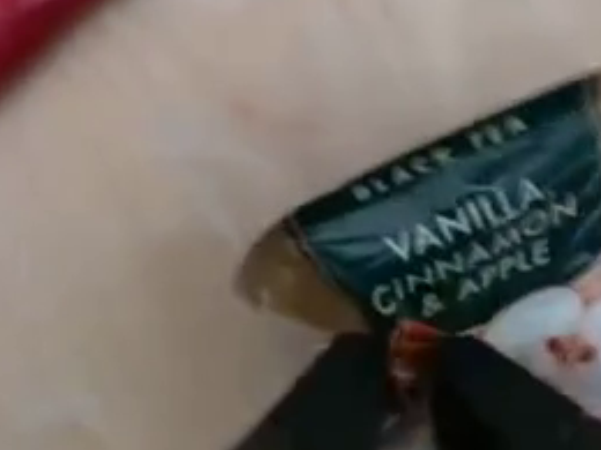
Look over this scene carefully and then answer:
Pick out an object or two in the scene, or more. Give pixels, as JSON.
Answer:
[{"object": "vanilla tea packet", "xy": [525, 287]}]

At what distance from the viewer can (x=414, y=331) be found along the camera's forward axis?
9.7 cm

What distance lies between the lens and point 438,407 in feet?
0.30

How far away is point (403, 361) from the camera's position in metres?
0.10

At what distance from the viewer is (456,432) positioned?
0.09 metres
